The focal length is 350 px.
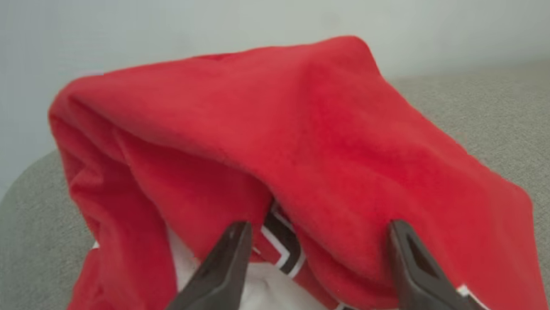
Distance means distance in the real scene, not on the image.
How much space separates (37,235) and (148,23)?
0.24 meters

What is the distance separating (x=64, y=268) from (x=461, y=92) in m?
0.32

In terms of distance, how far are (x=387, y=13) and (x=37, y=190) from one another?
39.9cm

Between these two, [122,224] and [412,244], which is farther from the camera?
[122,224]

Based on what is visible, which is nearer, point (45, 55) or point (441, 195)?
point (441, 195)

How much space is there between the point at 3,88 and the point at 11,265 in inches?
9.06

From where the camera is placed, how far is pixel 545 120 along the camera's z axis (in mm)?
275

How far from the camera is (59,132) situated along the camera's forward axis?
0.13 m

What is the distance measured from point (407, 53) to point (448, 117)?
24.1 cm

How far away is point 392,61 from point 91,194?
441mm

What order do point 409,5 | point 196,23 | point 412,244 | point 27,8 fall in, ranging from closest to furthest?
point 412,244 → point 27,8 → point 196,23 → point 409,5

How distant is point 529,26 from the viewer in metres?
0.51

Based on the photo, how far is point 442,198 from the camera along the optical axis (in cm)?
12.6

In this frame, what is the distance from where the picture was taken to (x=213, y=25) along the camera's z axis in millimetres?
386

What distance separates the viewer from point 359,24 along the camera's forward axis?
0.43 m

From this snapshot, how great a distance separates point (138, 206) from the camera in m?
0.13

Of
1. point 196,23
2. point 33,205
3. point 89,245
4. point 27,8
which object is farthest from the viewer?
point 196,23

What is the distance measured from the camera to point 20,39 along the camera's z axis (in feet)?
1.12

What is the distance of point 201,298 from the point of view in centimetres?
7.9

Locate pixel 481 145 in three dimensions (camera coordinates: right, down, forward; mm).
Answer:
(150, -9, 237)

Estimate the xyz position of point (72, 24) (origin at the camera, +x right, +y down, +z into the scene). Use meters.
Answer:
(-0.173, -0.110, 0.348)

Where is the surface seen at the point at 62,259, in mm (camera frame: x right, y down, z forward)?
(-103, 51, 177)

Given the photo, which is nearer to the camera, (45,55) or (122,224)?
(122,224)
